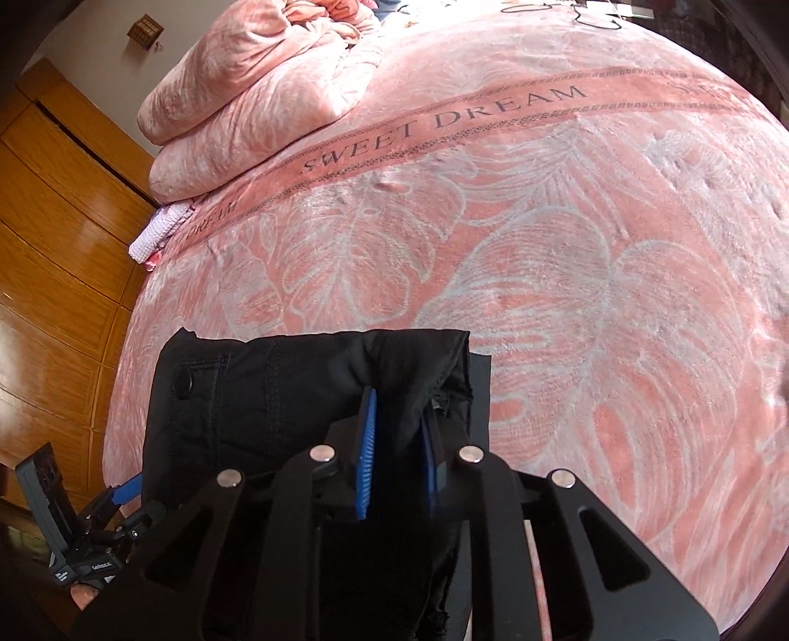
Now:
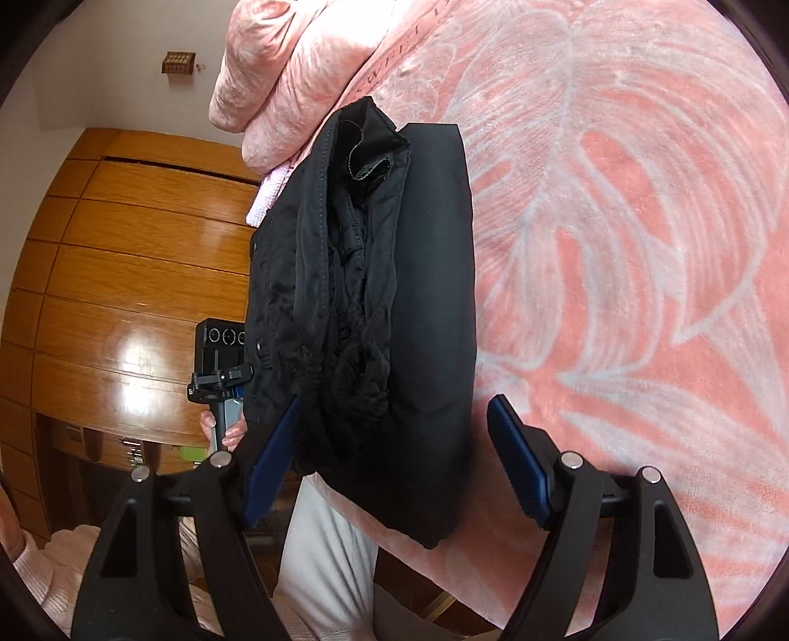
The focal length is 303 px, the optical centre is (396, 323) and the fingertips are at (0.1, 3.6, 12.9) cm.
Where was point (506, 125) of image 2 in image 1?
[524, 358]
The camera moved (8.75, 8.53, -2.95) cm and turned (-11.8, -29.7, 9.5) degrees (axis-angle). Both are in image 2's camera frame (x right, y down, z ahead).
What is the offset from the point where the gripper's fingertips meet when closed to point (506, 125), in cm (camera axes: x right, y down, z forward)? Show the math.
In image 1: (524, 358)
Lens distortion: large, but it has little effect on this depth
Without the rotation = (524, 358) rotated by (11.8, 29.7, -9.5) degrees = (795, 245)
Shift in x = 795 − 506 = 289 px
Pixels from centre = 795 − 396 = 399 px
Depth = (focal length × move right − pixels from centre × move ahead) / shift = (303 × 8.75 − 399 × (-2.95)) / 289 = (2651.25 − (-1177.05)) / 289 = 3828.3 / 289 = 13.2 cm
Right of the camera ≈ 6.1 cm
Down from the camera ≈ -10.8 cm
From the fingertips = (right, down, depth) − fingertips = (6.1, -10.8, 13.2) − (0.1, 3.6, 12.9) = (6.0, -14.4, 0.3) cm
Is that point where the fingertips would close? no
